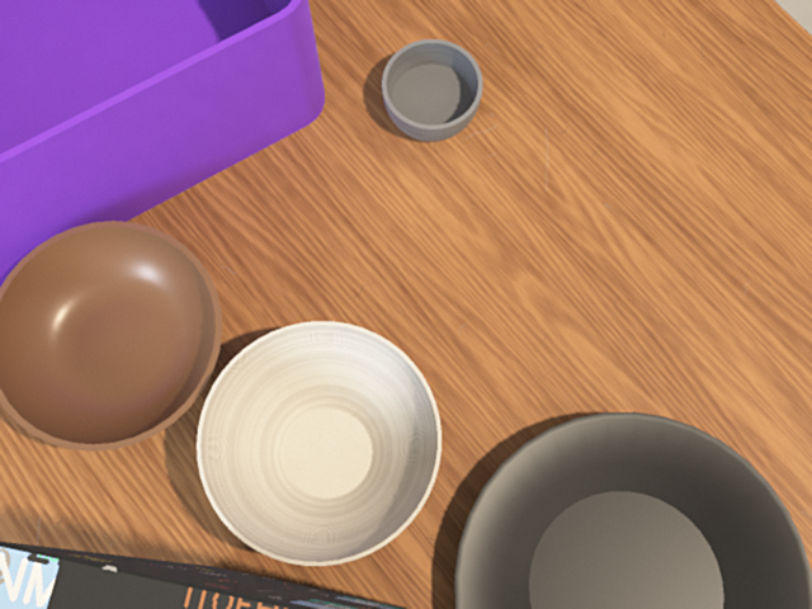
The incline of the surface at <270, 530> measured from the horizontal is 57 deg.
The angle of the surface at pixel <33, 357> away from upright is 48 deg.
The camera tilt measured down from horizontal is 74 deg.
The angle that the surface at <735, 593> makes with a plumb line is 62 deg.
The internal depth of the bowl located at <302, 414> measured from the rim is 0.042 m.
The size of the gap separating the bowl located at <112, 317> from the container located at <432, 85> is 0.119 m.
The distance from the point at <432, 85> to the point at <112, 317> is 0.197 m.
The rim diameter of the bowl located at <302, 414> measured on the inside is 0.099 m.
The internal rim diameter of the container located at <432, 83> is 0.045 m.
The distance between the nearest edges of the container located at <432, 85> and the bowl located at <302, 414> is 0.113 m.
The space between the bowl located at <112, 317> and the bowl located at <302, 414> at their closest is 0.011 m.
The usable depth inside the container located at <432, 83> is 0.017 m.
